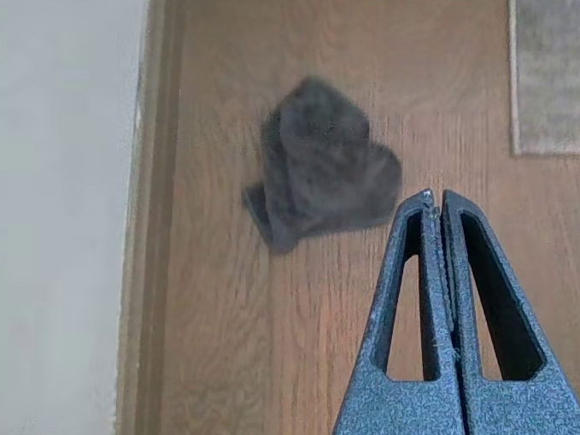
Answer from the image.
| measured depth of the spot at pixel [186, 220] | 672 mm |
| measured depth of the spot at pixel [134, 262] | 603 mm |
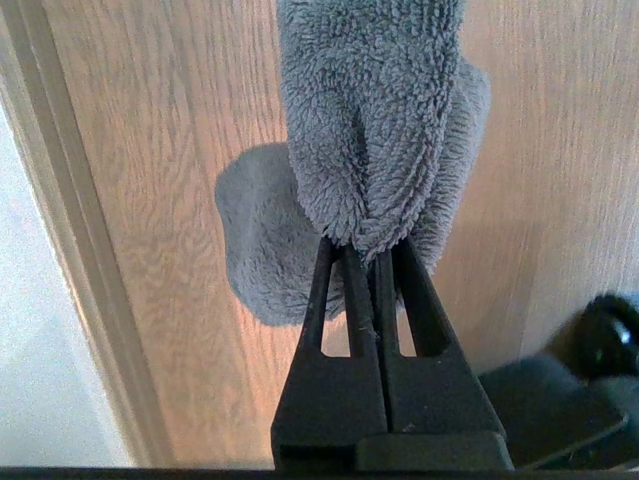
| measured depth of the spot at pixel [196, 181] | 467 mm |
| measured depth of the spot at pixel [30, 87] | 375 mm |
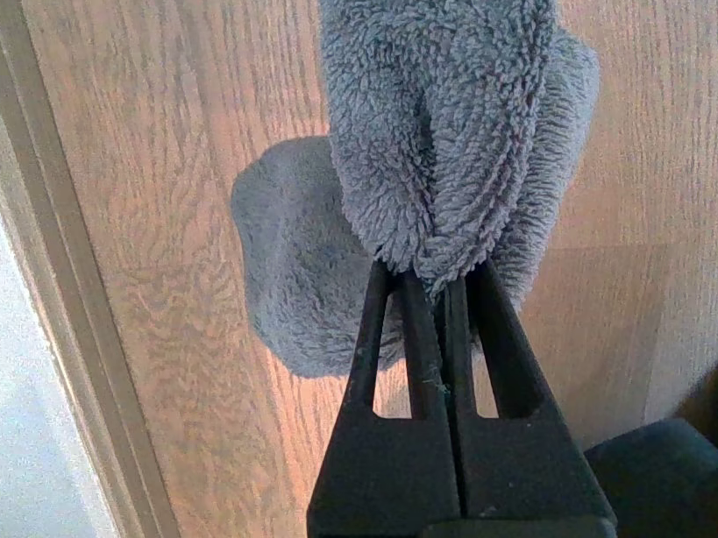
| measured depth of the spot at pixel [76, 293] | 466 mm |
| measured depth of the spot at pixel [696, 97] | 428 mm |
